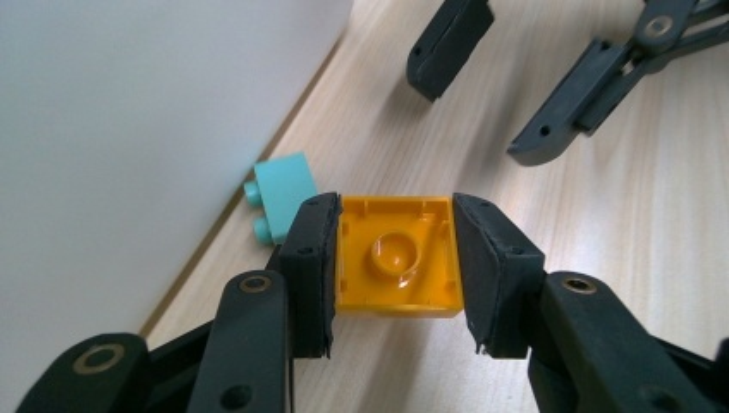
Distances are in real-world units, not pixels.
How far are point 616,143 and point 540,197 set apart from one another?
0.167 ft

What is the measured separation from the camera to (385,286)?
87mm

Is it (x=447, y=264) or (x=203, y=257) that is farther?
(x=203, y=257)

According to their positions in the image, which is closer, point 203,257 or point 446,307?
point 446,307

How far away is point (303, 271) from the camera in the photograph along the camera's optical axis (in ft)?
0.236

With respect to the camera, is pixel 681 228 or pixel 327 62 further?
pixel 327 62

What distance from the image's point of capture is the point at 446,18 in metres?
0.133

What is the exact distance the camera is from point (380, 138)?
0.165m

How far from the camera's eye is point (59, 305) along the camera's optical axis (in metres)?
0.081

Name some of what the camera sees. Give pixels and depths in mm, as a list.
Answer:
- teal brick (282, 190): 132 mm
- orange brick (396, 262): 89 mm

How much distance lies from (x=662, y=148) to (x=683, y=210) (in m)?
0.032

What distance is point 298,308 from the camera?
7.3 centimetres

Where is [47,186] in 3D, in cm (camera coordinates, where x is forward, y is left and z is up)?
(6.9, 5.9, 0.4)

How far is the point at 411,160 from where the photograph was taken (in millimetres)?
159

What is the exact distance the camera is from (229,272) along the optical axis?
132 mm

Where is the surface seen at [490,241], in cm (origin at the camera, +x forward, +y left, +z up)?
(7.7, -2.6, -0.7)

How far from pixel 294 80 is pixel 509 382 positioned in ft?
0.438

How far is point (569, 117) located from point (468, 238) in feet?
0.175
